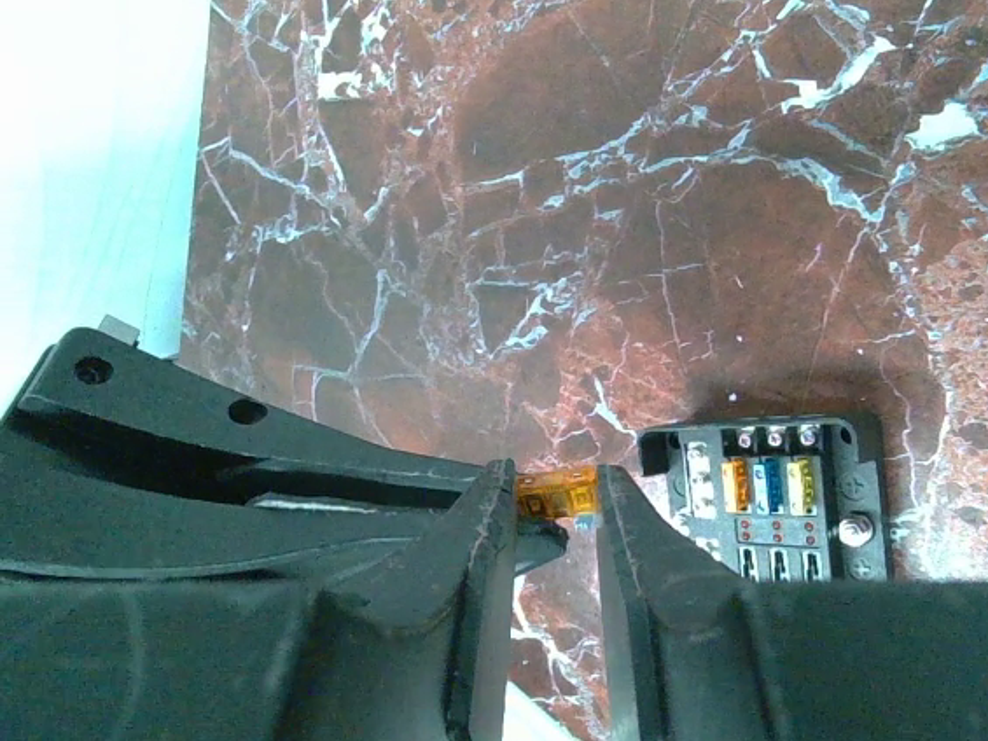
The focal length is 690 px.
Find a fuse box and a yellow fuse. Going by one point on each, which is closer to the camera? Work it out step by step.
Fuse box: at (779, 497), depth ≈ 25.0 cm
Yellow fuse: at (556, 493), depth ≈ 14.1 cm
Comparison: 14.1 < 25.0
Closer: yellow fuse
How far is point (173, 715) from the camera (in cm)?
3.7
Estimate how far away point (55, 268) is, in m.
0.60
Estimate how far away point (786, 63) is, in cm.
26.3
